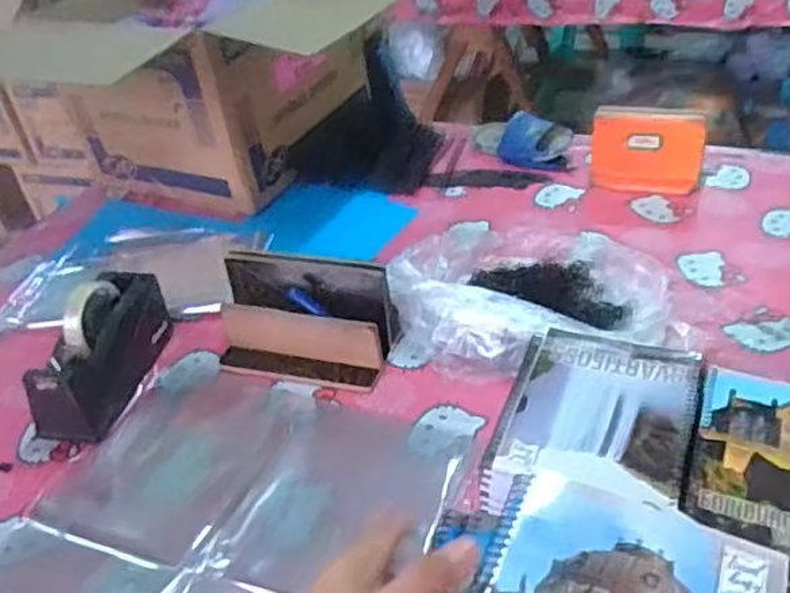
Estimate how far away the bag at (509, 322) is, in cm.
92.7
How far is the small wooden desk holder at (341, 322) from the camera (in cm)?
89.4
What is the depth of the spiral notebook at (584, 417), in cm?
68.3
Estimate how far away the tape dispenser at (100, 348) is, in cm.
87.0
